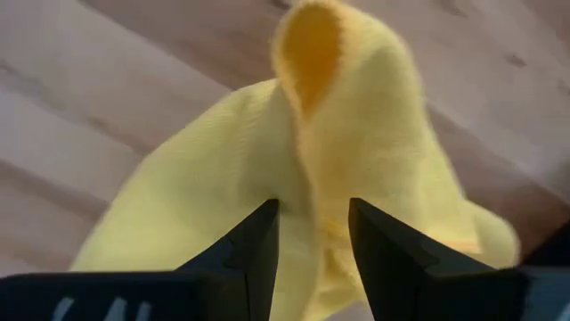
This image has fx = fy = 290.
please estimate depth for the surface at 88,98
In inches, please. 5.0
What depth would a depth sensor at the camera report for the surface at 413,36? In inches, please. 4.8
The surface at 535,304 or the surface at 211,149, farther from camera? surface at 211,149
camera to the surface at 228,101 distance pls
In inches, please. 4.9
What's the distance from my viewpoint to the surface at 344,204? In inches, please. 5.0
